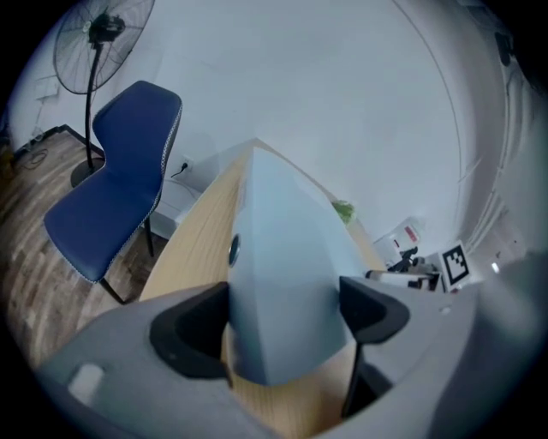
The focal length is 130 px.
The 3D distance between pixel (244, 120) and pixel (358, 242) comes to 89.3 cm.
Comparing how far pixel (193, 202) and pixel (168, 275) are from the camera, the nearer is pixel (168, 275).
Pixel (358, 242) sits 62.7 cm from the camera.
Looking at pixel (236, 104) and pixel (181, 178), the camera sits closer to pixel (236, 104).
Seen from the camera, pixel (244, 120) lies at a depth of 58.2 cm.
The estimated depth of pixel (171, 185) from the camera is 72.0 cm.
